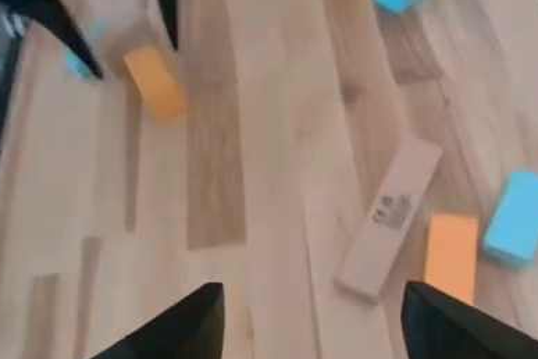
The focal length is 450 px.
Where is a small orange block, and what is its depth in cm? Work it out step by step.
Location: (145, 61)
Edges: (139, 49), (173, 116)
Size in the image = √((173 - 139)² + (116 - 49)²) = 75 px
True size ≈ 6.5 cm
Depth = focal length × true size / size in the image = 450 × 6.5 / 75 = 39.0 cm
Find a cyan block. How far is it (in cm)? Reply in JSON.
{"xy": [512, 238], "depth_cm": 28.1}
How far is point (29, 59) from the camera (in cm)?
47.7
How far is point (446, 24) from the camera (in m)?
0.385
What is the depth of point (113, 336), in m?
0.322
